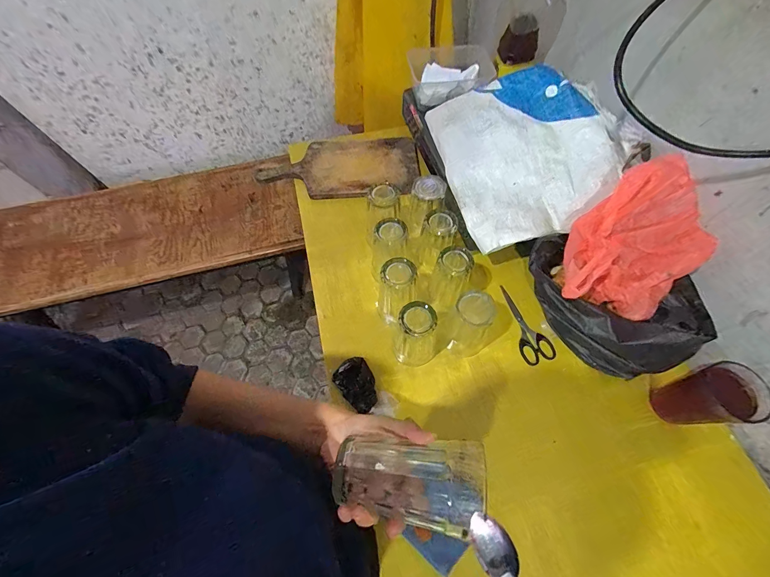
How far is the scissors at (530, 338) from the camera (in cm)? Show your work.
Edge pixels: (499, 287), (556, 352)
Physical span parallel to the image plane ≈ 15.6 cm
Span in the image = √((556 - 499)² + (352 - 287)²) = 86 px
Focal length ≈ 340 px
Depth = focal length × physical span / span in the image = 340 × 15.6 / 86 = 61.7 cm
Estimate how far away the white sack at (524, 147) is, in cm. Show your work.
Edge pixels: (450, 189), (615, 120)
Physical span parallel to the image plane ≈ 32.7 cm
Span in the image = √((615 - 450)² + (189 - 120)²) = 179 px
Depth = focal length × physical span / span in the image = 340 × 32.7 / 179 = 62.1 cm
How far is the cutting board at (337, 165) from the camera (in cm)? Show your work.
Edge pixels: (254, 175), (419, 165)
Physical span parallel to the image plane ≈ 37.9 cm
Span in the image = √((419 - 254)² + (175 - 165)²) = 165 px
Depth = focal length × physical span / span in the image = 340 × 37.9 / 165 = 78.1 cm
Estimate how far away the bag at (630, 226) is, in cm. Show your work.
Edge pixels: (562, 296), (689, 169)
Physical span parallel to the image plane ≈ 26.2 cm
Span in the image = √((689 - 562)² + (296 - 169)²) = 180 px
Depth = focal length × physical span / span in the image = 340 × 26.2 / 180 = 49.5 cm
